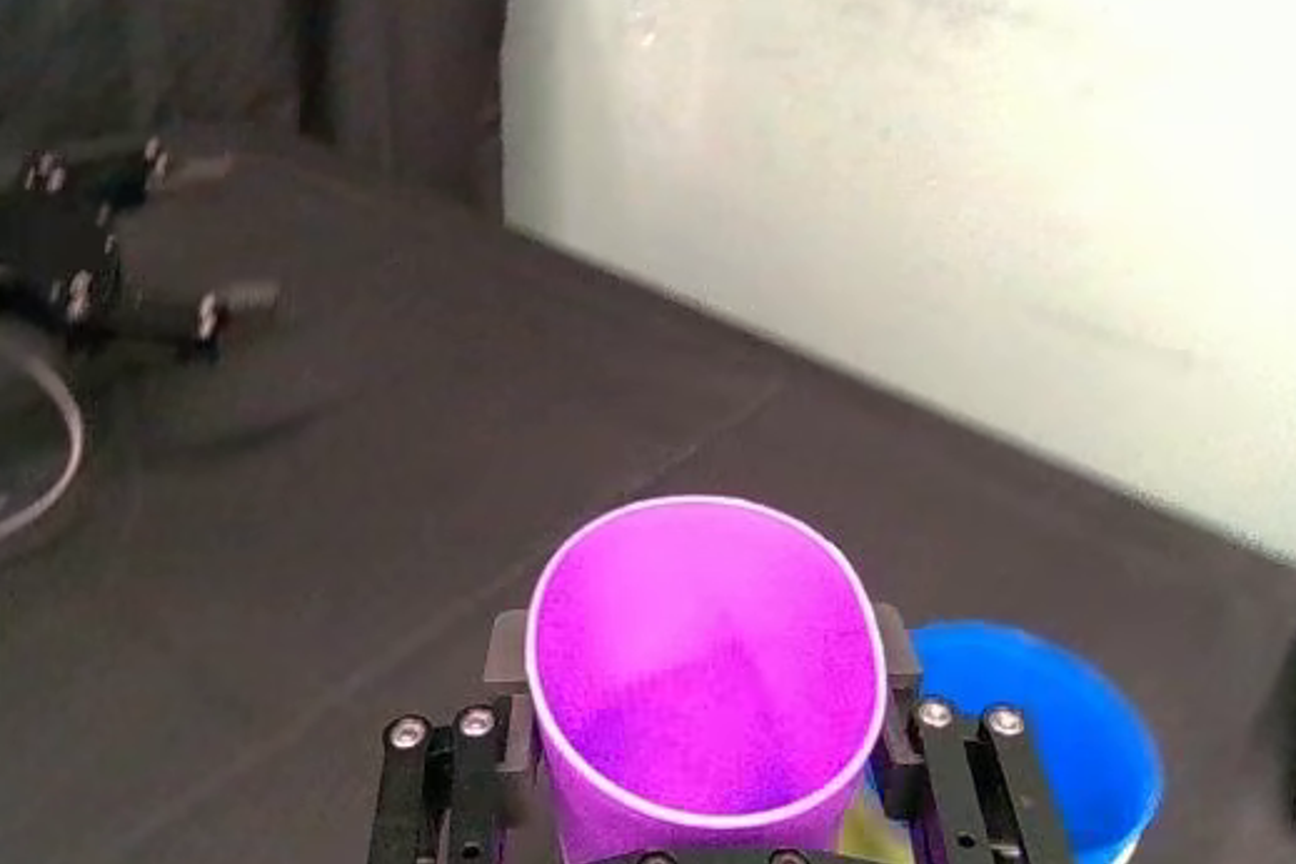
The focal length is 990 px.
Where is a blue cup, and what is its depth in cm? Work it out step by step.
Pixel: (1092, 740)
Edge pixels: (966, 623), (1139, 833)
Apparent size = √((1139 − 966)² + (833 − 623)²) = 272 px
Actual size ≈ 5.9 cm
Distance = focal length × actual size ÷ apparent size = 990 × 5.9 ÷ 272 = 21.5 cm
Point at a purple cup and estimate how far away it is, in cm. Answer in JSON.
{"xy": [705, 652], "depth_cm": 19.6}
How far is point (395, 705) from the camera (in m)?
0.327
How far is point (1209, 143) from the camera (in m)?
0.605
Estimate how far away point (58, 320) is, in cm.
34.7
